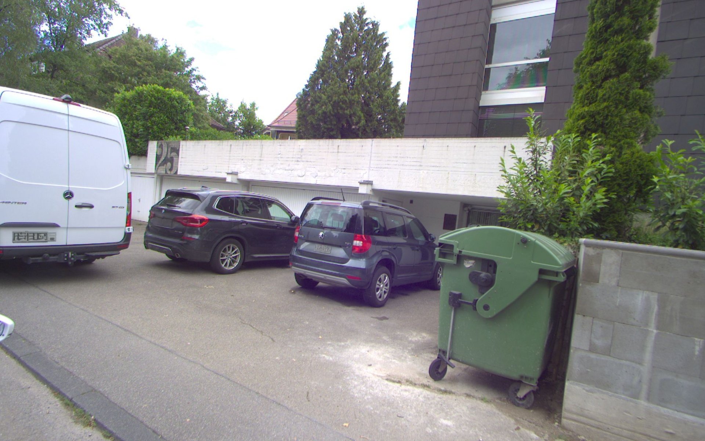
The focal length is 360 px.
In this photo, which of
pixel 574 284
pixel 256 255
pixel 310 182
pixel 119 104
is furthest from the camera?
pixel 119 104

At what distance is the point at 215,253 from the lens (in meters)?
7.01

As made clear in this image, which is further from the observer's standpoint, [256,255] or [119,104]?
[119,104]

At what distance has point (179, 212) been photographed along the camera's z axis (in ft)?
22.0

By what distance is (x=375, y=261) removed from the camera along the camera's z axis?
572 cm

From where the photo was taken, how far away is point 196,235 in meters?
6.57

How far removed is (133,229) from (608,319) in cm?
667

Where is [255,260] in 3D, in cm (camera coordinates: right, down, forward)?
(-214, 62, 788)

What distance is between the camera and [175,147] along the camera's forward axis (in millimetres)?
14537

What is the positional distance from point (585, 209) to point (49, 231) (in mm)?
6983

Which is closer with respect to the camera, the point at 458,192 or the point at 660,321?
the point at 660,321

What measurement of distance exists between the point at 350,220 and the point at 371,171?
268 cm

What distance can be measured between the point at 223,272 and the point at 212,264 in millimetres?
285

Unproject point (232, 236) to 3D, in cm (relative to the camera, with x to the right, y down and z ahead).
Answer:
(-241, 11, 721)

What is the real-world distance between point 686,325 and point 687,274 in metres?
0.33

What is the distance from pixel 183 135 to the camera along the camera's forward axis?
53.9 feet

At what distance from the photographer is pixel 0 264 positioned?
6194 millimetres

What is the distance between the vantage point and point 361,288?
18.9ft

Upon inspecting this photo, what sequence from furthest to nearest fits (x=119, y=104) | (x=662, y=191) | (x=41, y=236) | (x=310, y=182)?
(x=119, y=104)
(x=310, y=182)
(x=41, y=236)
(x=662, y=191)

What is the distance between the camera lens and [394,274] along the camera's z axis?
6.32 metres

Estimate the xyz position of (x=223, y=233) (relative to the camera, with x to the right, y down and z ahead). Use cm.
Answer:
(-253, 6, 700)

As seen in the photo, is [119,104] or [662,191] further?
[119,104]

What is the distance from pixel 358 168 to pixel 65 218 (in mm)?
6682
